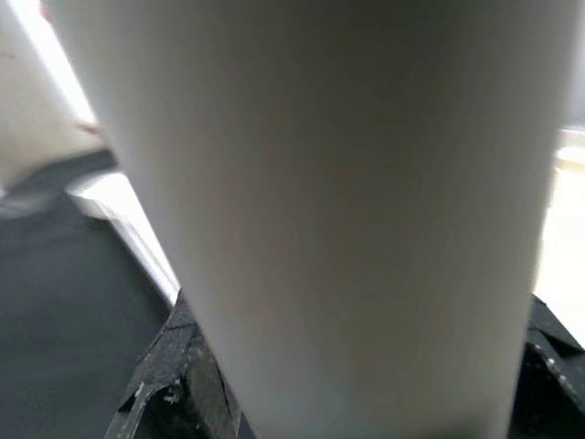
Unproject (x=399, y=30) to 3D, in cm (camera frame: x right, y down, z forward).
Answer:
(1.0, -1.7, 3.5)

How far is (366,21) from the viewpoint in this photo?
0.111ft

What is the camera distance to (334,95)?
3.7cm

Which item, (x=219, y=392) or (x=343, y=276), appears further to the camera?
(x=219, y=392)

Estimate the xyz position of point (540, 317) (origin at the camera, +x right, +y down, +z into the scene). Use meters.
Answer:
(0.043, 0.018, 0.063)

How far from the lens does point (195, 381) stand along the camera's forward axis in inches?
2.42

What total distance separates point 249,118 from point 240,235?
1.5 cm

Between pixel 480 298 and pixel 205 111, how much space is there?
4.3 cm

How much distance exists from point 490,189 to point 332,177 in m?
0.019

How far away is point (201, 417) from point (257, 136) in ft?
0.166

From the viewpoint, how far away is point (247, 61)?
36 millimetres

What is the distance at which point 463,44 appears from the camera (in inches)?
1.41

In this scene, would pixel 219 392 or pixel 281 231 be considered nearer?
pixel 281 231

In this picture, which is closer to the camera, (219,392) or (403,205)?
(403,205)

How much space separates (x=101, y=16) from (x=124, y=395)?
5.4 cm

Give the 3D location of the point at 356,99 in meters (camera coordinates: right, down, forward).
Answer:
(0.006, -0.012, 0.037)

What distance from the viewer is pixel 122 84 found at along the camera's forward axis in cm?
4.2

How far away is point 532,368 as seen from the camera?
0.198 ft

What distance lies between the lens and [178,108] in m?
0.040

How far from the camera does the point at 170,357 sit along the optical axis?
2.47 inches
